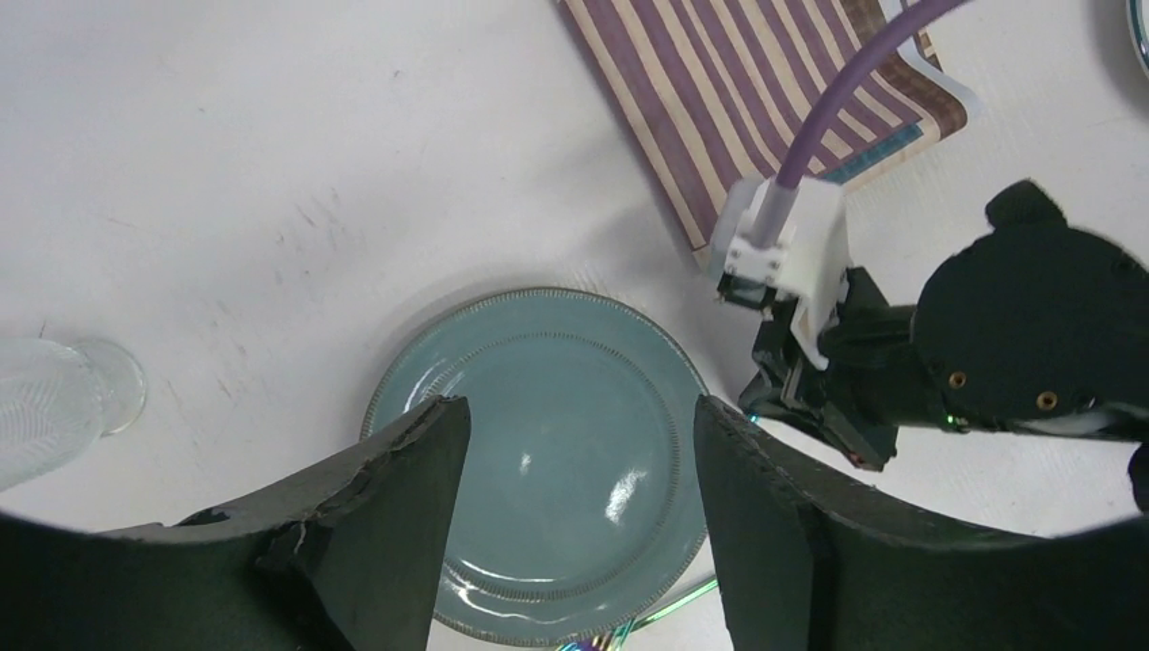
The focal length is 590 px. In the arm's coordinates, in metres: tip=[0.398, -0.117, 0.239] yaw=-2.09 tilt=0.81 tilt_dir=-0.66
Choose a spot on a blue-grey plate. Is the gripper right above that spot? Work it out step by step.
Blue-grey plate: at (576, 525)
Going straight down, the gripper lands at: (531, 350)
Gap right in the image: about 0.029 m
Gap up in the image: about -0.113 m
Image right, in the arm's axes = (cos(yaw), sin(yaw)) = (cos(-2.09), sin(-2.09)) = (-0.496, -0.868)
Image up, in the arm's axes = (-sin(yaw), cos(yaw)) = (0.868, -0.496)
Move = gap right * image right + gap up * image up = 0.029 * (-0.496, -0.868) + (-0.113) * (0.868, -0.496) = (-0.112, 0.031) m
Goal = tip + move = (0.398, -0.117) + (-0.112, 0.031) = (0.286, -0.086) m
Distance to move = sqrt((-0.112)^2 + 0.031^2) = 0.116 m
Lined up (within 0.02 m)? 0.116 >= 0.02, so no
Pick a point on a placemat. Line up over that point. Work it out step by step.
Placemat: at (720, 68)
Going straight down, the gripper lands at: (531, 350)
Gap right in the image: about 0.117 m
Gap up in the image: about 0.175 m
Image right, in the arm's axes = (cos(yaw), sin(yaw)) = (cos(-2.09), sin(-2.09)) = (-0.496, -0.868)
Image up, in the arm's axes = (-sin(yaw), cos(yaw)) = (0.868, -0.496)
Move = gap right * image right + gap up * image up = 0.117 * (-0.496, -0.868) + 0.175 * (0.868, -0.496) = (0.094, -0.188) m
Goal = tip + move = (0.398, -0.117) + (0.094, -0.188) = (0.492, -0.305) m
Distance to move = sqrt(0.094^2 + (-0.188)^2) = 0.210 m
Lined up already (within 0.02 m)? 0.210 >= 0.02, so no
